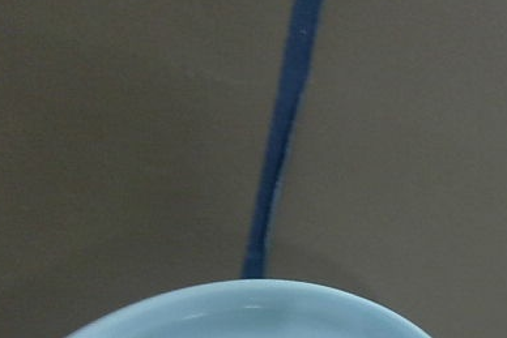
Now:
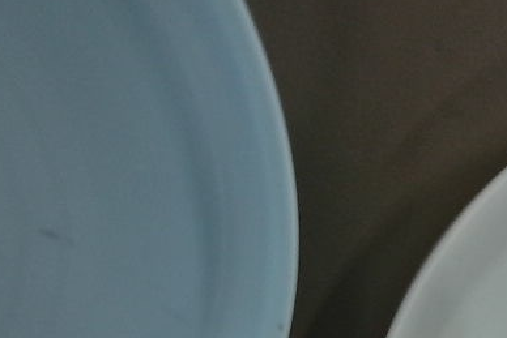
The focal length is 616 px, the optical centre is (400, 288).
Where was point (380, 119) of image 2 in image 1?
out of view
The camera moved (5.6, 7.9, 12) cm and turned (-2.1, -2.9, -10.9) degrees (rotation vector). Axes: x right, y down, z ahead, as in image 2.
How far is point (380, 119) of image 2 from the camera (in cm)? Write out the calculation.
In image 1: out of view, so can't triangulate
Depth by eye ≈ 14.0 cm
